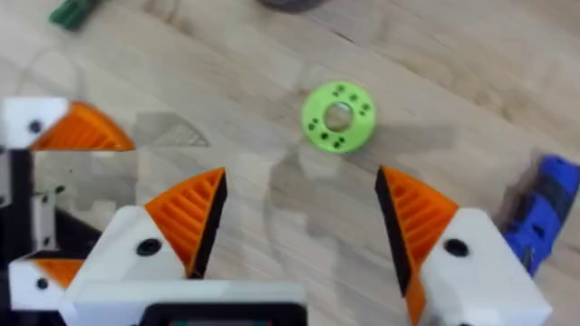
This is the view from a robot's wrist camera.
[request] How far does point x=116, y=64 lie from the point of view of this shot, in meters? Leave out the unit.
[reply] 0.440
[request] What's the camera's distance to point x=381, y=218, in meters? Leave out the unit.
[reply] 0.425
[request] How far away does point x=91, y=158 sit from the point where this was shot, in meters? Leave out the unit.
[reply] 0.451
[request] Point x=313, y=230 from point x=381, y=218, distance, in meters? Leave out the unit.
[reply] 0.089
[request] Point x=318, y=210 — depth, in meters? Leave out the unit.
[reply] 0.431
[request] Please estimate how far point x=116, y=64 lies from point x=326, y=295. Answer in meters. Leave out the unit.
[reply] 0.414
